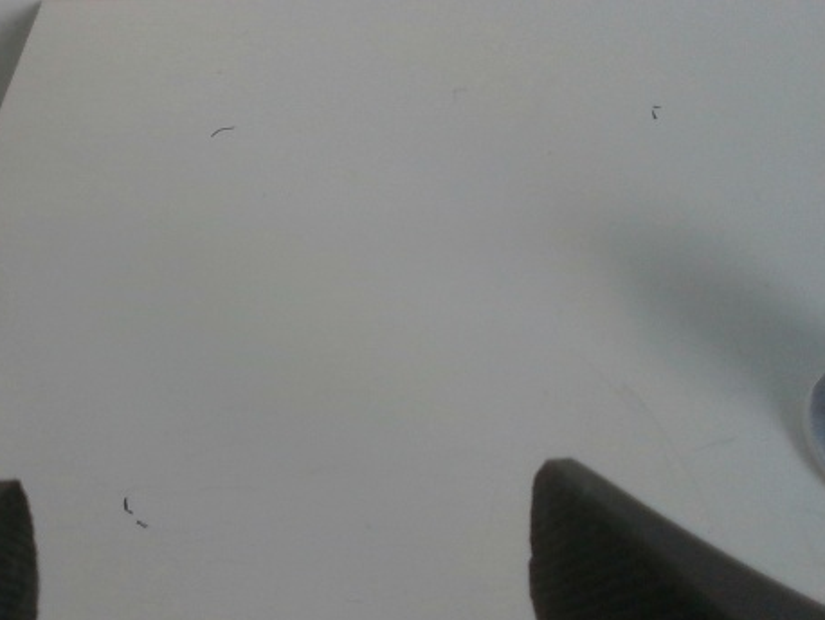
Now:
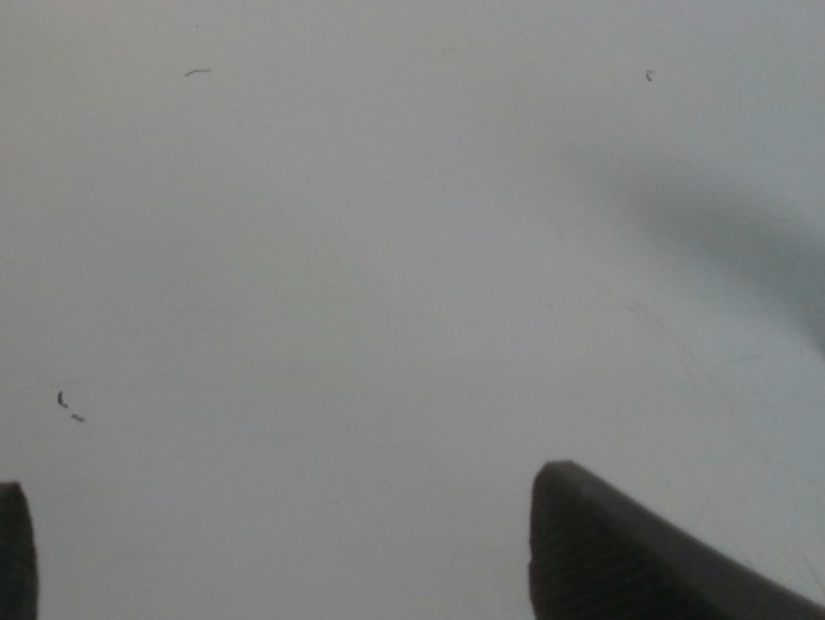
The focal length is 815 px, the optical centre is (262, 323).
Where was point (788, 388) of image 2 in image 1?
[750, 476]
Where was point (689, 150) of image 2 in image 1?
[686, 205]
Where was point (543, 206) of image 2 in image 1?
[544, 279]
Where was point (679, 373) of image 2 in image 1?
[655, 463]
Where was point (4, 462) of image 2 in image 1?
[85, 569]
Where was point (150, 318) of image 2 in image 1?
[195, 417]
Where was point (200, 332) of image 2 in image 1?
[239, 431]
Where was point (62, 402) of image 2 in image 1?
[127, 509]
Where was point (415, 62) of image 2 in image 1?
[429, 104]
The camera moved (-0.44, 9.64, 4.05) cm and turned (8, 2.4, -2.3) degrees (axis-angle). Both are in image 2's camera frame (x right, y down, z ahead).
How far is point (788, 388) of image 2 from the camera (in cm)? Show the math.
In image 1: (750, 476)
Lens distortion: small
Corrected for the turn = (750, 476) rotated by (-8, -2.4, 2.3) degrees = (713, 612)
Disparity in y = 612 - 388 = 224 px
Pixels from centre = 612 - 323 = 289 px
Depth = (focal length × move down - pixels from centre × move ahead) / disparity = (815 × 9.64 - 289 × 4.05) / 224 = (7856.6 - 1170.45) / 224 = 6686.15 / 224 = 29.8 cm
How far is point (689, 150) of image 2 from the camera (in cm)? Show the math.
In image 1: (686, 205)
Lens distortion: small
Corrected for the turn = (686, 205) rotated by (-8, -2.4, 2.3) degrees = (642, 337)
Disparity in y = 337 - 150 = 187 px
Pixels from centre = 337 - 323 = 14 px
Depth = (focal length × move down - pixels from centre × move ahead) / disparity = (815 × 9.64 - 14 × 4.05) / 187 = (7856.6 - 56.7) / 187 = 7799.9 / 187 = 41.7 cm
